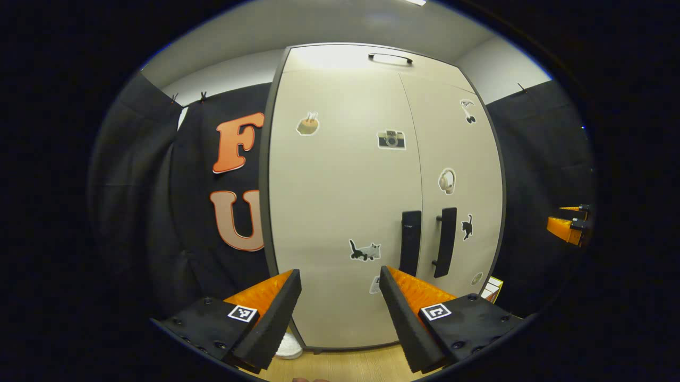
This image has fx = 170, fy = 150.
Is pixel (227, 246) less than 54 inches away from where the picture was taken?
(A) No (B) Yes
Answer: B
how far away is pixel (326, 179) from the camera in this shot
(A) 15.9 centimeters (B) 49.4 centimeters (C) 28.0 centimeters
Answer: C
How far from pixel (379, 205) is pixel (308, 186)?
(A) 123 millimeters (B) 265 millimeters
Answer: A
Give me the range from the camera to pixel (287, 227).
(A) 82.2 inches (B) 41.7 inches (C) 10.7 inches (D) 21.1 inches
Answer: C
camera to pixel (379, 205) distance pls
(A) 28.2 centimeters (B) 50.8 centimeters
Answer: A
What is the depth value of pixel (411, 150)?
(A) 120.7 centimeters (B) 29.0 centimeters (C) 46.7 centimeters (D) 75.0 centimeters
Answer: B
